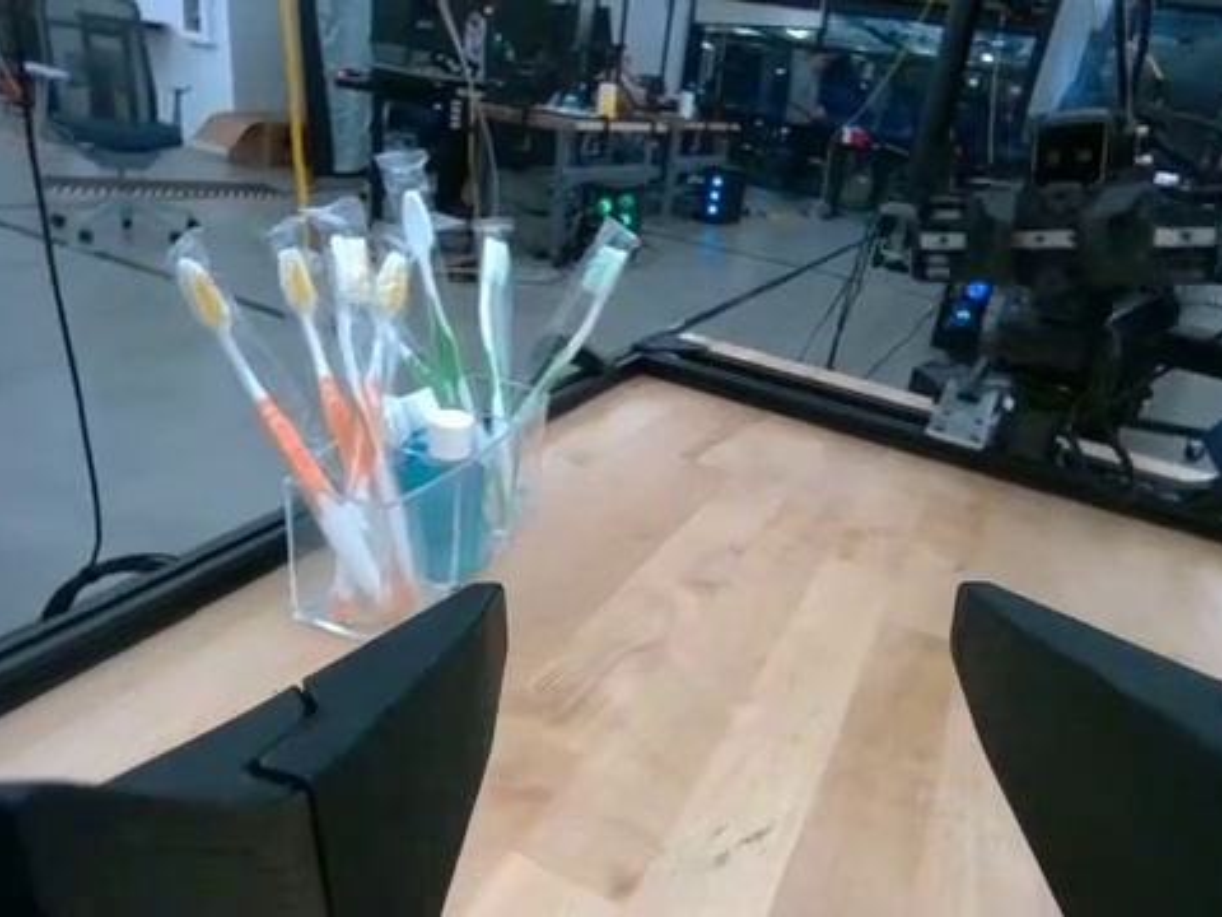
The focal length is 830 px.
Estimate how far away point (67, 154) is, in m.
4.311
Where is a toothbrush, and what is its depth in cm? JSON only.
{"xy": [342, 526], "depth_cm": 38.4}
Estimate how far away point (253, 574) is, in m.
0.427
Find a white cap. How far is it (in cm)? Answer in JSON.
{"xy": [449, 421], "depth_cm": 42.0}
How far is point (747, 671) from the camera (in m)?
0.424
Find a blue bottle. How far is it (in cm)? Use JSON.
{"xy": [444, 475], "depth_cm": 41.0}
